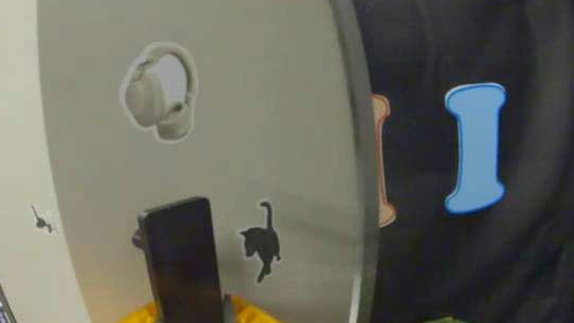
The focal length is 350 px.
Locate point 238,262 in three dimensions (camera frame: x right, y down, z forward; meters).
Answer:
(-0.025, 0.063, 0.177)

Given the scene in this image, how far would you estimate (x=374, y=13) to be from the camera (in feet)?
1.984

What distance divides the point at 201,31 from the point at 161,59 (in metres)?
0.031

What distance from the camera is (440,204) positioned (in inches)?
25.34

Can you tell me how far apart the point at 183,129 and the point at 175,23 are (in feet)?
0.200

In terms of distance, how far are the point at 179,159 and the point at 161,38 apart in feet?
0.220

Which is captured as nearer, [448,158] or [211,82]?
[211,82]

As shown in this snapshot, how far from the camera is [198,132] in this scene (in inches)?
6.33

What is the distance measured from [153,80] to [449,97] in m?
0.611

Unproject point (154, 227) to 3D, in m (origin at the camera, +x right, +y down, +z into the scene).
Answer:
(-0.051, 0.030, 0.125)

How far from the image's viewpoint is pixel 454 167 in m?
0.628

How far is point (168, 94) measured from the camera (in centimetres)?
14.9

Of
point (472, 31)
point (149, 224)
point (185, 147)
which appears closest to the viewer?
point (149, 224)

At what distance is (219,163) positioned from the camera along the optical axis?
0.170 meters

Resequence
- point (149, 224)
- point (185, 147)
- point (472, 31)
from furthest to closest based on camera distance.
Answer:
point (472, 31) > point (185, 147) > point (149, 224)

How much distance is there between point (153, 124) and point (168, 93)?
0.061ft

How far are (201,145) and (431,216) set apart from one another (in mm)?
611

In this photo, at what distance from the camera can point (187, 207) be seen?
136mm

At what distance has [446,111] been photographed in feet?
2.011

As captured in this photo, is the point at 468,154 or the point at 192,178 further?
the point at 468,154

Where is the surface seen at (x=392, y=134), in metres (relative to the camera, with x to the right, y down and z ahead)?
(0.206, -0.056, 0.638)

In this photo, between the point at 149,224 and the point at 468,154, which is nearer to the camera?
the point at 149,224

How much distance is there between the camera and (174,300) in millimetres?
131
